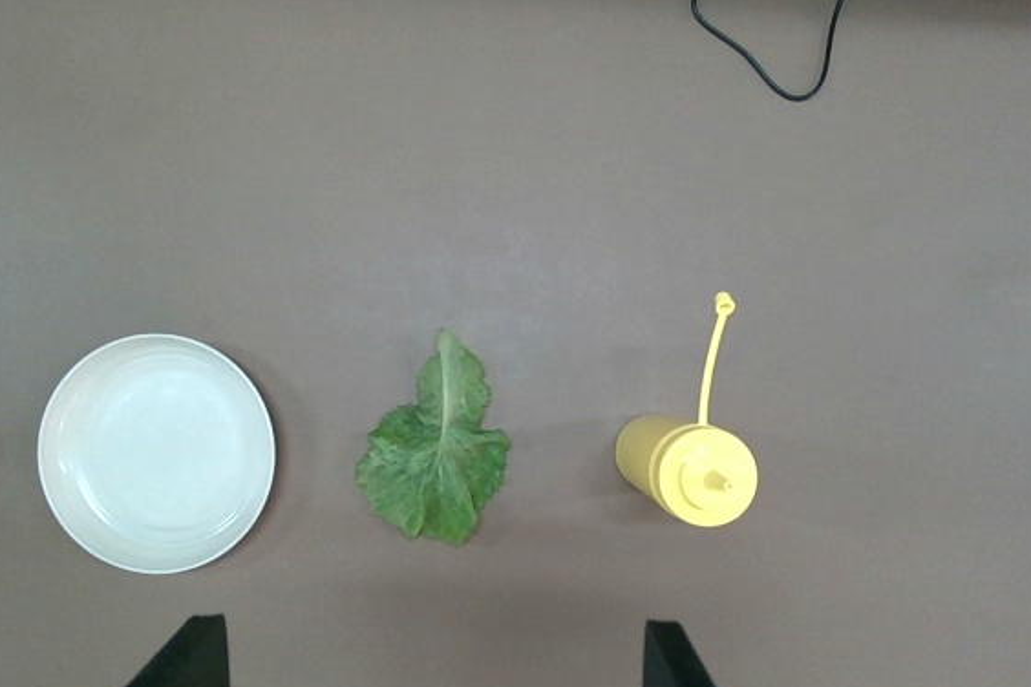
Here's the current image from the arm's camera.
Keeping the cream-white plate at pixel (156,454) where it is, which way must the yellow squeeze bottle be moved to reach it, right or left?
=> left
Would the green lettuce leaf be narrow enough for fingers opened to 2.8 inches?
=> no
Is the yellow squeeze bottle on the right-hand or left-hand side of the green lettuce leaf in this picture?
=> right
